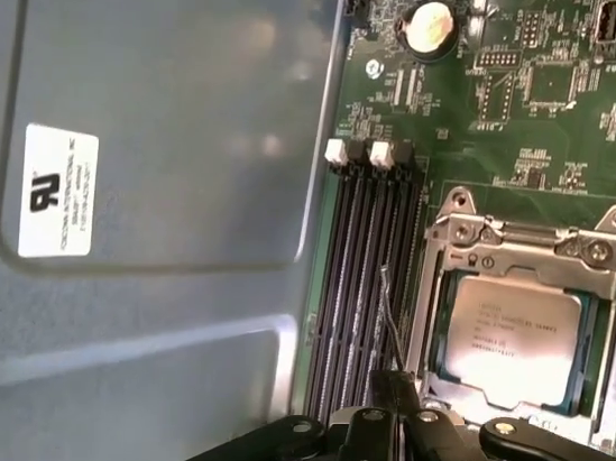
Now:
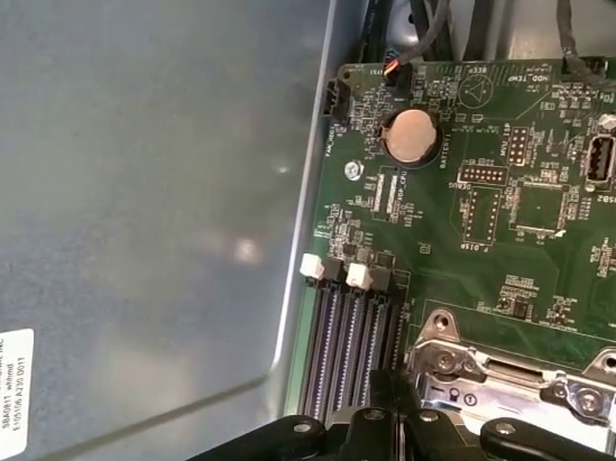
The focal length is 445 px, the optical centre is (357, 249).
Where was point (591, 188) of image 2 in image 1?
[600, 60]
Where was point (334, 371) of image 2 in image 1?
[356, 258]
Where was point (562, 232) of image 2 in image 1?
[573, 104]
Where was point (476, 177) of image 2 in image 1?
[491, 63]
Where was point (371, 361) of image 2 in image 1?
[392, 243]
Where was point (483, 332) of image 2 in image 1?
[498, 204]
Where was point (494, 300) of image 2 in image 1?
[509, 173]
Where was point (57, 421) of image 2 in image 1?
[113, 235]
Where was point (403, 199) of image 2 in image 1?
[421, 90]
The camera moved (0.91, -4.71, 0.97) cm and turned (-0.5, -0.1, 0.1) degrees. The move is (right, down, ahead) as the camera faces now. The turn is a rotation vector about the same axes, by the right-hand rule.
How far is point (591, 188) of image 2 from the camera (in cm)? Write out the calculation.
Match in image 1: (600, 60)
Lens distortion: small
With the camera's turn undone = (600, 60) rotated by (0.5, 0.1, -0.1) degrees = (602, 55)
Shift in y = 55 - 188 = -133 px
Pixels from centre = 55 - 249 = -194 px
Depth = (focal length * move down - pixels from centre * move ahead) / shift = (445 * (-4.71) - (-194) * 0.97) / (-133) = (-2095.95 - (-188.18)) / (-133) = -1907.77 / (-133) = 14.3 cm
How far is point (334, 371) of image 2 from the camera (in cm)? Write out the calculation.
Match in image 1: (356, 258)
Lens distortion: small
With the camera's turn undone = (356, 258) rotated by (0.5, 0.1, -0.1) degrees = (357, 254)
Shift in y = 254 - 371 = -117 px
Pixels from centre = 254 - 249 = 5 px
Depth = (focal length * move down - pixels from centre * move ahead) / shift = (445 * (-4.71) - 5 * 0.97) / (-117) = (-2095.95 - 4.85) / (-117) = -2100.8 / (-117) = 18.0 cm
